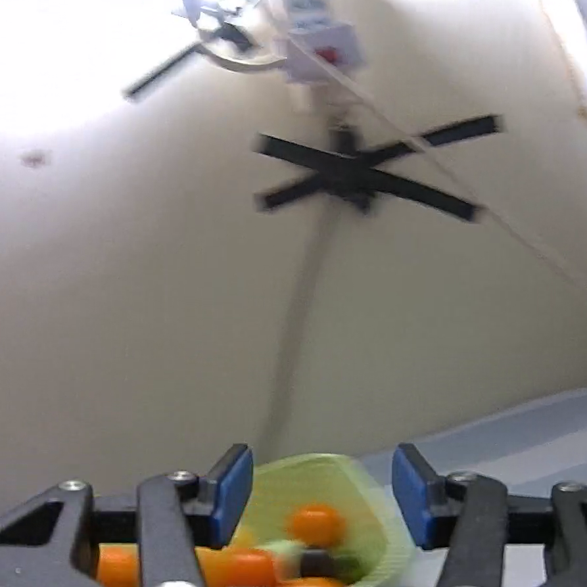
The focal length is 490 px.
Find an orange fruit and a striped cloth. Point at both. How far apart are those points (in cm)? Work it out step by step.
Orange fruit: pixel (319, 526), depth ≈ 28.4 cm
Striped cloth: pixel (586, 438), depth ≈ 32.9 cm
Gap across the image ≈ 20.6 cm
Depth gap = 32.9 - 28.4 = 4.5 cm
Straight-line distance = √(gap across the image² + depth gap²) = √(20.6² + 4.5²) = 21.1 cm
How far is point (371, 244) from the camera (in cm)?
42.9
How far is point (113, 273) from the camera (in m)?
0.45
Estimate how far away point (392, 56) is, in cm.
39.7
